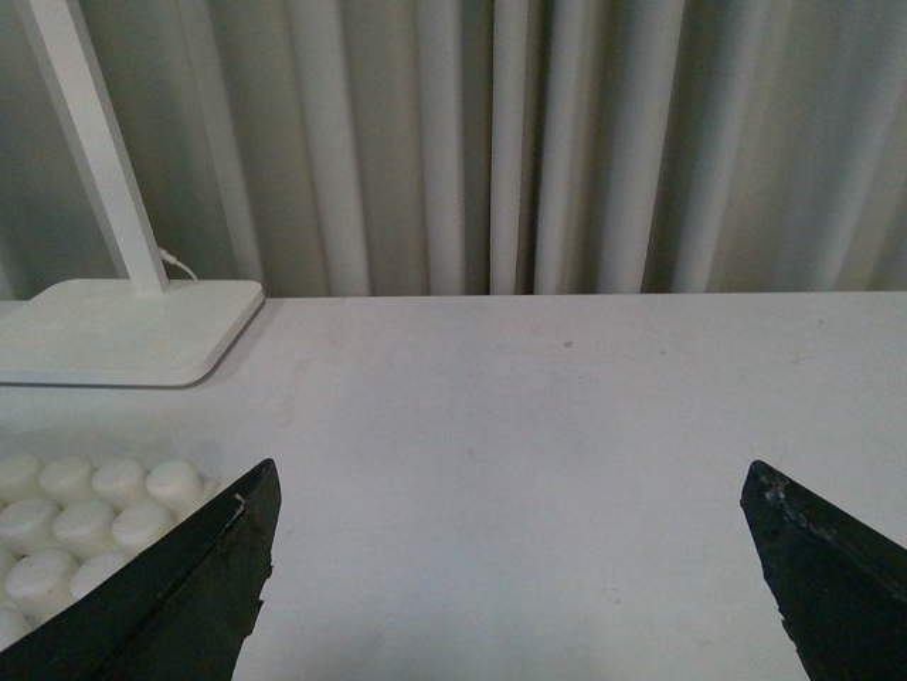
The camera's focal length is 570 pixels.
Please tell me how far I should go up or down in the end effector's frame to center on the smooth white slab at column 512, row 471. down by 166 mm
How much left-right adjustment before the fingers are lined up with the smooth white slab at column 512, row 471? right by 27 mm
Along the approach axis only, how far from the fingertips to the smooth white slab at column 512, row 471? around 182 mm
